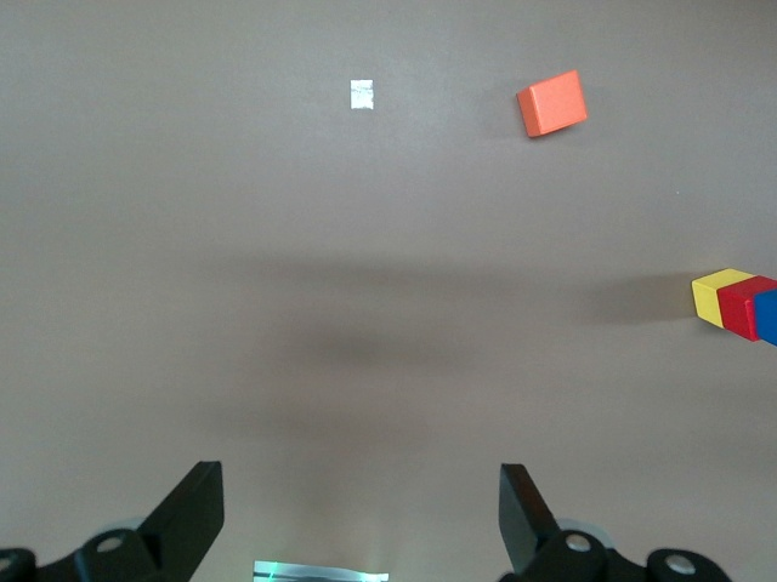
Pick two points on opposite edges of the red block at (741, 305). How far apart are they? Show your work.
Real size ~ 6.1 cm
Edges: (733, 331), (750, 278)
Apparent size = sqrt((750 - 733)**2 + (331 - 278)**2) = 56 px
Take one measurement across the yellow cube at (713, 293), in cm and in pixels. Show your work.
Real size ~ 6.4 cm
Edges: (699, 317), (728, 269)
Apparent size = sqrt((728 - 699)**2 + (317 - 269)**2) = 56 px
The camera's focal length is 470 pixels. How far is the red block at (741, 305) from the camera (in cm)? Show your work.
Distance from the camera = focal length * real size / apparent size = 470 * 6.1 / 56 = 51.2 cm
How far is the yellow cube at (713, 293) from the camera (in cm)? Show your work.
Distance from the camera = focal length * real size / apparent size = 470 * 6.4 / 56 = 53.7 cm
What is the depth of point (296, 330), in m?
0.58
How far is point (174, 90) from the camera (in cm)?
50.9
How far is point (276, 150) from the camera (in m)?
0.53
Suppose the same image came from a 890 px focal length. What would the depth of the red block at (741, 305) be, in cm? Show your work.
Distance from the camera = focal length * real size / apparent size = 890 * 6.1 / 56 = 96.9 cm
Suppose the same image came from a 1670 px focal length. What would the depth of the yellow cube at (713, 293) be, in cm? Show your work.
Distance from the camera = focal length * real size / apparent size = 1670 * 6.4 / 56 = 190.9 cm
